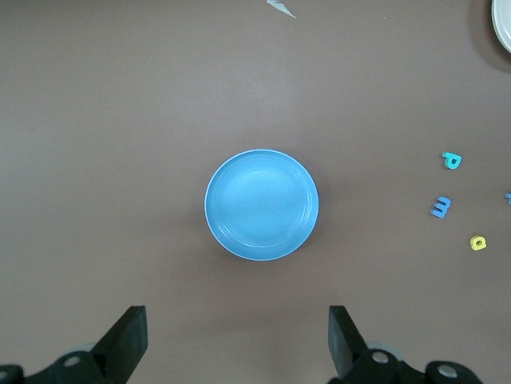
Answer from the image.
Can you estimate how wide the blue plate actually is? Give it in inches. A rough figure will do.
8 inches.
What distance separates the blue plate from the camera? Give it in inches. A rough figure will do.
22 inches.
